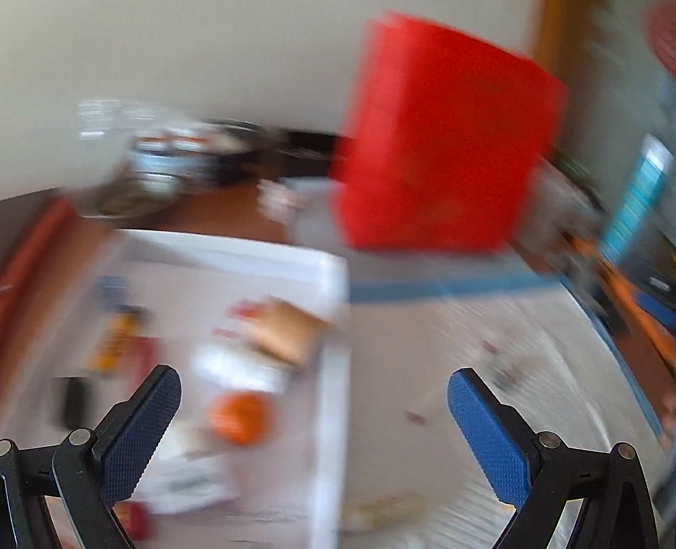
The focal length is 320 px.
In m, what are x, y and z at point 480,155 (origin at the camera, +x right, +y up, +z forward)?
(0.175, 0.145, 0.347)

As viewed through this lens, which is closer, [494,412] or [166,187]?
[494,412]

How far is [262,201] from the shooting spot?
48.9cm

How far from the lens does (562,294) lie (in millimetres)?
447

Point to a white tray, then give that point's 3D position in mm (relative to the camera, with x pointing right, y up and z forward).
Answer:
(336, 338), at (-1, -53, 263)

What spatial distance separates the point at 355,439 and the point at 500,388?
0.541ft

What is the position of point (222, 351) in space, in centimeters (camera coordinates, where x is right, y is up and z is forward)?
(-8.7, -5.8, 23.0)

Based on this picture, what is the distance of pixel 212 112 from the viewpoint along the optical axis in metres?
0.637

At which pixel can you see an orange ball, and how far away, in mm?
[239,418], 197 mm

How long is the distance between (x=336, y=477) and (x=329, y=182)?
462mm

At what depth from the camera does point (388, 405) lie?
0.854 feet

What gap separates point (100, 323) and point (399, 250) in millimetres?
381

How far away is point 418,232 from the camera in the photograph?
1.330 ft

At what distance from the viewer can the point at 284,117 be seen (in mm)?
694

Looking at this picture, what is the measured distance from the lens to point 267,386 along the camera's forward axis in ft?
0.729

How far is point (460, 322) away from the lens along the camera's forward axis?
14.07 inches

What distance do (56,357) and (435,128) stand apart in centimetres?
44.2

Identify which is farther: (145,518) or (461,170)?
(461,170)

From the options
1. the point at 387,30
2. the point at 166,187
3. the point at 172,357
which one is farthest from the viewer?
the point at 166,187
